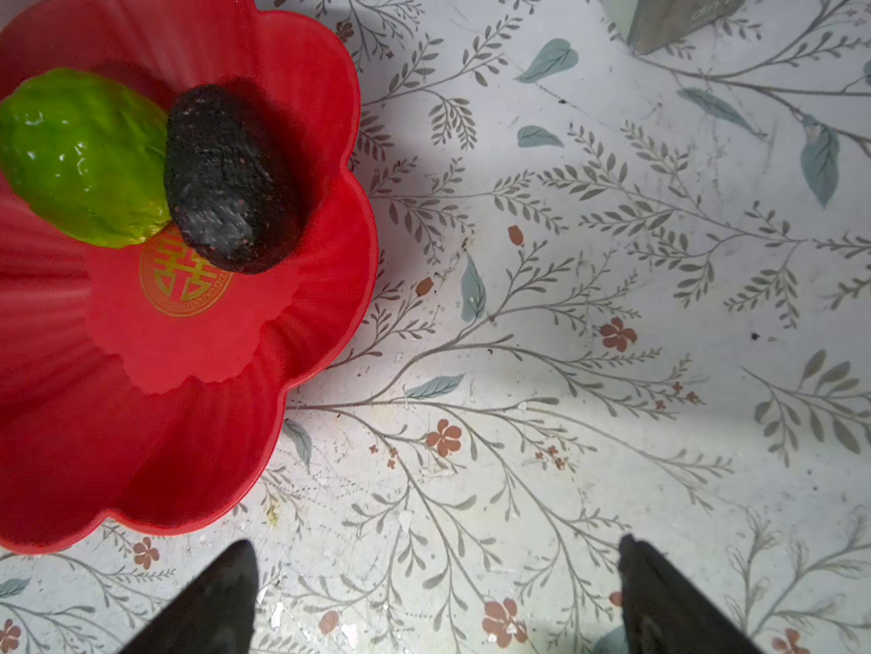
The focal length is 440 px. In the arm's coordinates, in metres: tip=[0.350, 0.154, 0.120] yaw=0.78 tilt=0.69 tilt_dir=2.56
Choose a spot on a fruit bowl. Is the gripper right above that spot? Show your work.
Fruit bowl: pixel (95, 375)
Where the gripper would land: (479, 486)
Gap right in the picture ~ -0.203 m
Gap up in the picture ~ 0.050 m
Picture right, in the arm's axes = (cos(yaw), sin(yaw)) = (cos(0.78), sin(0.78)) = (0.711, 0.703)
Picture up, in the arm's axes = (-sin(yaw), cos(yaw)) = (-0.703, 0.711)
Move = gap right * picture right + gap up * picture up = -0.203 * (0.711, 0.703) + 0.050 * (-0.703, 0.711) = (-0.179, -0.107) m
New position = tip + move = (0.350, 0.154) + (-0.179, -0.107) = (0.171, 0.047) m
Distance to move = sqrt((-0.179)**2 + (-0.107)**2) = 0.209 m
Lined up (within 0.02 m)? 0.209 >= 0.02, so no
